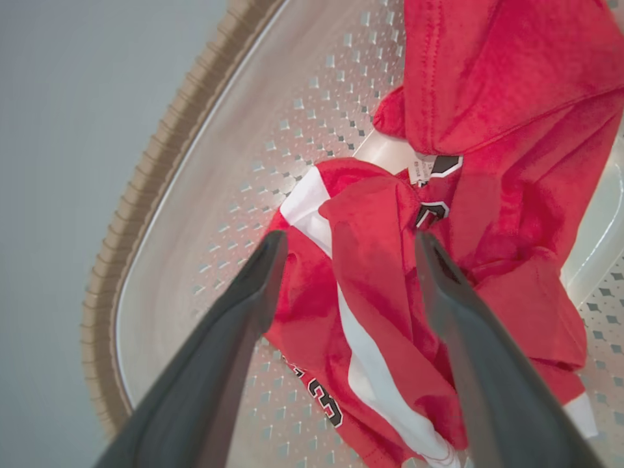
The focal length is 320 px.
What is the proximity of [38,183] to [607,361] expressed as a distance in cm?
52.7

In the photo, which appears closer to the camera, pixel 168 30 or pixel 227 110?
pixel 227 110

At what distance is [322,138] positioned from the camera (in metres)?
0.187

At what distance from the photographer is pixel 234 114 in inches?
5.02

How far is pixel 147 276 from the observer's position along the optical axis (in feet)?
0.479

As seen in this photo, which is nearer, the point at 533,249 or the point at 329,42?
the point at 329,42

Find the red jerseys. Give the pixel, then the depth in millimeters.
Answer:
(511, 195), 176 millimeters

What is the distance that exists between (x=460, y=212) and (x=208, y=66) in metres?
0.150

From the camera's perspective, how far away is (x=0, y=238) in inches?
15.63

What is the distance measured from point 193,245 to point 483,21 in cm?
16.6

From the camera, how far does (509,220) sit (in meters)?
0.177

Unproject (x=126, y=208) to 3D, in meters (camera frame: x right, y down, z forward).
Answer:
(-0.066, -0.009, 0.119)

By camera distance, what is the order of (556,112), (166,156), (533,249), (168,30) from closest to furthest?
(166,156)
(556,112)
(533,249)
(168,30)

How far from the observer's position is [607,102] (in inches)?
5.73

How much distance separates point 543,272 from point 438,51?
0.128 meters

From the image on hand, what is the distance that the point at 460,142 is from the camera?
171 mm

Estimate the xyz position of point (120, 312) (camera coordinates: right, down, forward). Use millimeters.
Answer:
(-81, 33, 142)

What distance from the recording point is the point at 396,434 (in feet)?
0.600
